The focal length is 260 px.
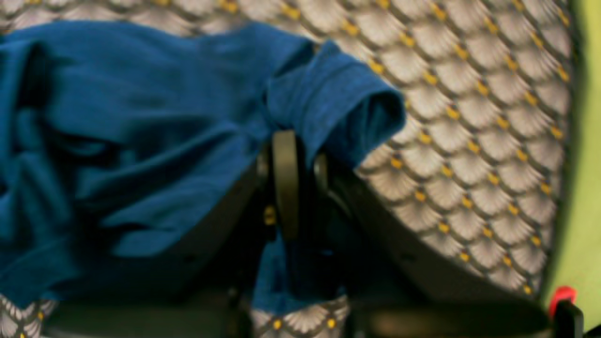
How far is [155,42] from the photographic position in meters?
0.141

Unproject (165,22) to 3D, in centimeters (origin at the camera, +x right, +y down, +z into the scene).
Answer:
(-7.6, -8.3, 14.4)

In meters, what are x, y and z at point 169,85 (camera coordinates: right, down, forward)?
(-0.070, -0.045, 0.137)

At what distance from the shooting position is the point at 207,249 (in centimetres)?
6.0

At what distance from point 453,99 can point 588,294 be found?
207mm

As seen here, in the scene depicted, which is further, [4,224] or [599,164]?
[599,164]

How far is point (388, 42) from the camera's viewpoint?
163 millimetres

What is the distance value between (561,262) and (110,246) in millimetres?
318

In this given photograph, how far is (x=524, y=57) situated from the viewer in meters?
0.177

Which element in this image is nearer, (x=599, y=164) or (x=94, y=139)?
(x=94, y=139)

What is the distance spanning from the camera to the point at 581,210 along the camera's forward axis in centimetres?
19.7

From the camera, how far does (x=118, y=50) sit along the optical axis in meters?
0.135

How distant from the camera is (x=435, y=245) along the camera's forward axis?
186 millimetres

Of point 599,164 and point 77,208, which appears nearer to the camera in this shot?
point 77,208

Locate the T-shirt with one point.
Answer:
(142,132)

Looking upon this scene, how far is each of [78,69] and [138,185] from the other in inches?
2.58

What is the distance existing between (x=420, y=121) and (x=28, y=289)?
0.242m

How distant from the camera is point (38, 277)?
0.125m
